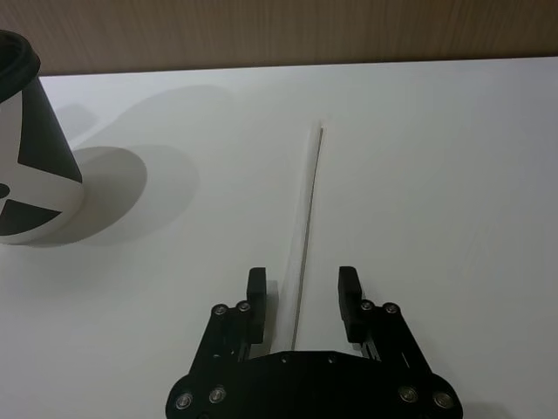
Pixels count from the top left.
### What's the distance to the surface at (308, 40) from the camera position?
Approximately 12.3 in.

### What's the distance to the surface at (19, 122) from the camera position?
Approximately 6.3 in.

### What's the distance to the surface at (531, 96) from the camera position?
Approximately 11.8 in.

